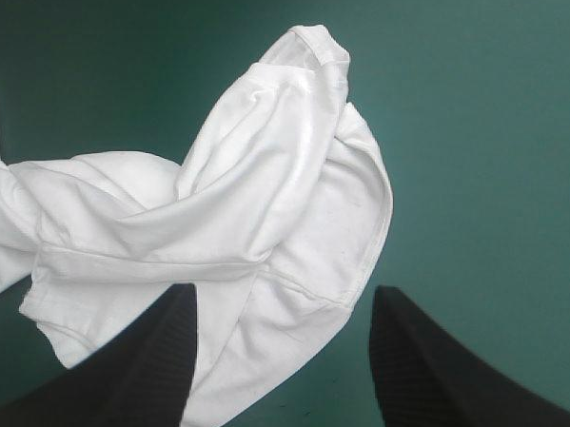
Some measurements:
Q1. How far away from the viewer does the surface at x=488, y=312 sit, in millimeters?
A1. 381 mm

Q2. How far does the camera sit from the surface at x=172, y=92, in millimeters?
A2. 442 mm

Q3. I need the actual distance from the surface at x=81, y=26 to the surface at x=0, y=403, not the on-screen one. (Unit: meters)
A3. 0.35 m

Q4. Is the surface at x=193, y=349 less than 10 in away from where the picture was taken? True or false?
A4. true

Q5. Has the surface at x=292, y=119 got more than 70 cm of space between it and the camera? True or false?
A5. false

